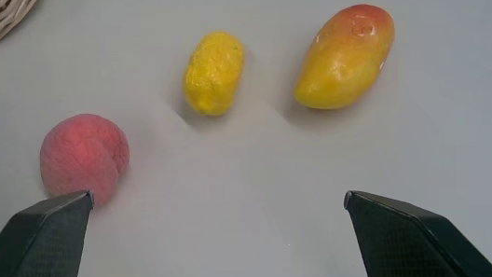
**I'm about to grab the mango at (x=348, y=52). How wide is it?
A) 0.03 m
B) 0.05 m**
B)

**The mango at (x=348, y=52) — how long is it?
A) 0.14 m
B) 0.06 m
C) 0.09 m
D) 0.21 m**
C)

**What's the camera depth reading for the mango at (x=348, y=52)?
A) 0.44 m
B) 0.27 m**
B)

